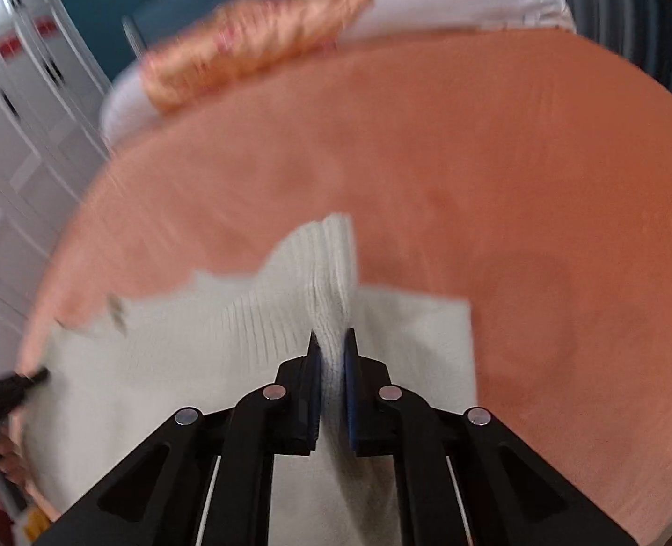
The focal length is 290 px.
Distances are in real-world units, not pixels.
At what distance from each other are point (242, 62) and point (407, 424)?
2.783 feet

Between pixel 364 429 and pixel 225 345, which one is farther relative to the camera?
pixel 225 345

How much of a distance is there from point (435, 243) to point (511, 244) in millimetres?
55

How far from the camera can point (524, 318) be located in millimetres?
144

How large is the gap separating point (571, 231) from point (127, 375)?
14.68 inches

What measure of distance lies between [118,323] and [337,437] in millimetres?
257

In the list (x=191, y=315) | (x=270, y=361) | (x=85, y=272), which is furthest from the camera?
(x=85, y=272)

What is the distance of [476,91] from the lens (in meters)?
0.293

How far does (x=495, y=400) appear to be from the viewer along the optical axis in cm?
12.7

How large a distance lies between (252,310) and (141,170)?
0.574 meters

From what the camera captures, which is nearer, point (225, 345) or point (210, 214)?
point (225, 345)

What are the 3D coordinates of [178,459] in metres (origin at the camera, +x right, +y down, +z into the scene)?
(-0.036, 0.043, 0.048)

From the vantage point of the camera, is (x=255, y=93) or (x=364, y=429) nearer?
(x=364, y=429)

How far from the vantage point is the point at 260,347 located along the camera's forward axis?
16.3 cm

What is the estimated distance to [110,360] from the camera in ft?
0.669

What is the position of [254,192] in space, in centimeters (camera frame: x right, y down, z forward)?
(-8.8, -8.7, 29.5)

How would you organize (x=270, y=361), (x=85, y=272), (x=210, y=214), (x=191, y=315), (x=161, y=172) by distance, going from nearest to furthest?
1. (x=270, y=361)
2. (x=191, y=315)
3. (x=210, y=214)
4. (x=85, y=272)
5. (x=161, y=172)

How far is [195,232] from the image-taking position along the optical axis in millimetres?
292

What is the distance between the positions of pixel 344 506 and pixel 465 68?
21.49 inches

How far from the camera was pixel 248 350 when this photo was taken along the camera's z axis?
0.543ft

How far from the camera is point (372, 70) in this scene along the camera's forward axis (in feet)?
1.350

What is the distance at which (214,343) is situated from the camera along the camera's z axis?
17.8 cm

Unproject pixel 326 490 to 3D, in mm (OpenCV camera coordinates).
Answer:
(-4, 111, 115)
